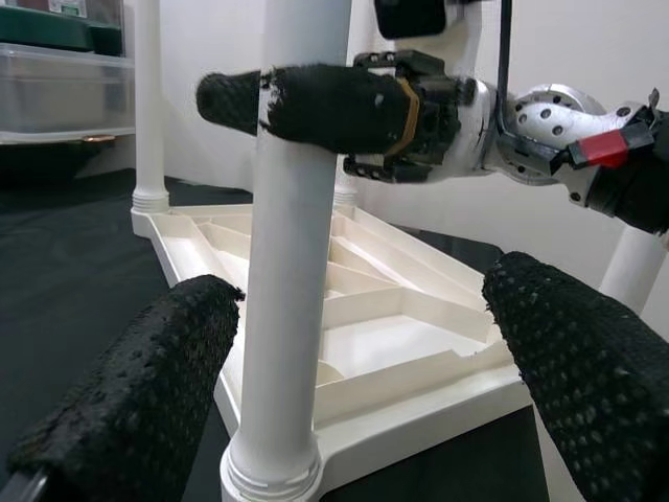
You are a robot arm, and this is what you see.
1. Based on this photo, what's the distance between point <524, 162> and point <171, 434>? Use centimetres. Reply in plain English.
The distance separating point <524, 162> and point <171, 434> is roughly 25.5 centimetres.
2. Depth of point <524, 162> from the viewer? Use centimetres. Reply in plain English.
The distance from the camera to point <524, 162> is 26.1 centimetres.
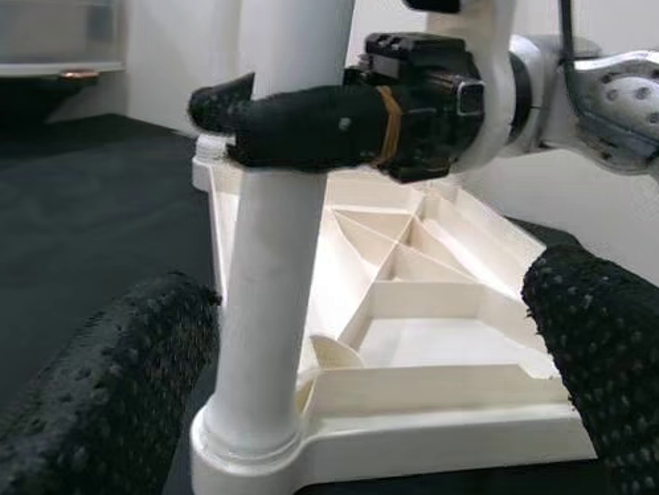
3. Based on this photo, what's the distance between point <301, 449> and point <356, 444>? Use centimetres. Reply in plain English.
The distance separating point <301, 449> and point <356, 444> is roughly 2.8 centimetres.
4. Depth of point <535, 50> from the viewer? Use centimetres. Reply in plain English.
The distance from the camera to point <535, 50> is 25.3 centimetres.
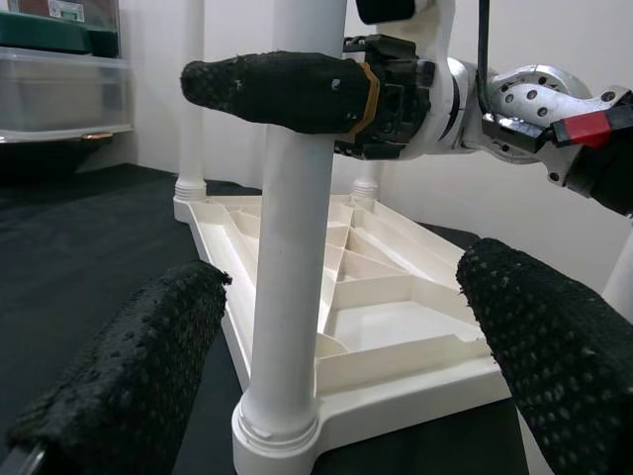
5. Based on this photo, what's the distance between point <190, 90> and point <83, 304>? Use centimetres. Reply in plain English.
The distance separating point <190, 90> and point <83, 304> is roughly 28.0 centimetres.
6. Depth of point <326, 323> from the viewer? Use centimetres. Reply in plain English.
The distance from the camera to point <326, 323> is 35.8 centimetres.
